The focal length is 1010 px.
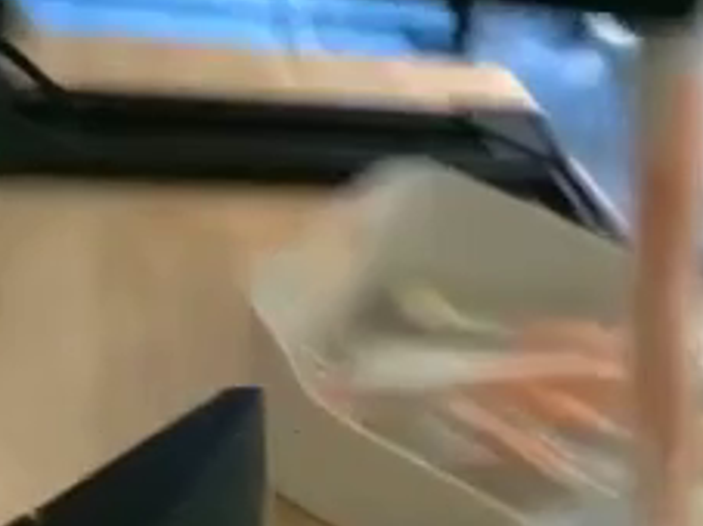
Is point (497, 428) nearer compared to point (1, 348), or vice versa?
point (497, 428)

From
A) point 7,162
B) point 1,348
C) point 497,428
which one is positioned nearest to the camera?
point 497,428

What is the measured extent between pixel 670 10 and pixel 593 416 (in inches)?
10.32

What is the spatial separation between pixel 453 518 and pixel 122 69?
38.1cm

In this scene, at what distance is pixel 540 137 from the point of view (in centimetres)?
61.0

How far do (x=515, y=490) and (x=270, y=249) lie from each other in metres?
0.213

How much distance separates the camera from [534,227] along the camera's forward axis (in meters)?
0.417

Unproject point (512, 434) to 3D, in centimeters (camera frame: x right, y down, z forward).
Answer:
(5.7, 6.0, 35.0)

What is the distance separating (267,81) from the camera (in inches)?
24.69

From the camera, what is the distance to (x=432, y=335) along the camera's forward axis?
40.5 centimetres

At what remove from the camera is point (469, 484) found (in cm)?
34.2

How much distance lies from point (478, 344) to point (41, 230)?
224 mm

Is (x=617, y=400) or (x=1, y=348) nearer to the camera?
(x=617, y=400)

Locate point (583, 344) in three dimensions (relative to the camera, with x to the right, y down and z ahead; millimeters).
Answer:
(88, 31, 372)

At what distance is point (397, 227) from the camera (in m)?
0.433

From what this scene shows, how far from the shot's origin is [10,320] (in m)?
0.431

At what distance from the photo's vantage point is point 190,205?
1.715ft
